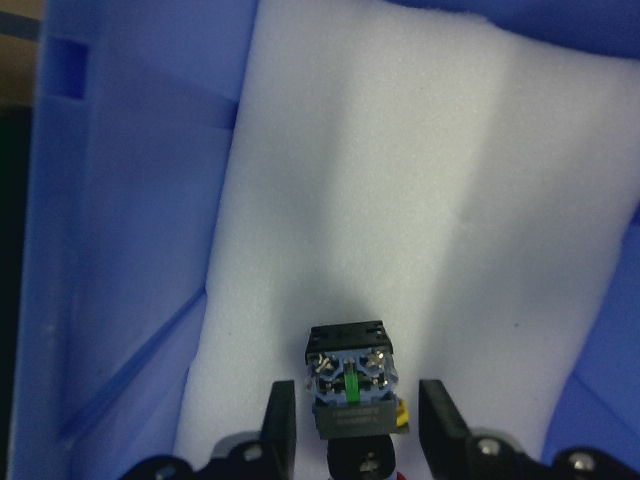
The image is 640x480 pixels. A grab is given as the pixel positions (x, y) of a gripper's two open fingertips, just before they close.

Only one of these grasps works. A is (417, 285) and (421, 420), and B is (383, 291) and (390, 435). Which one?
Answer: B

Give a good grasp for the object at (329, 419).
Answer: [[284, 377], [420, 361]]

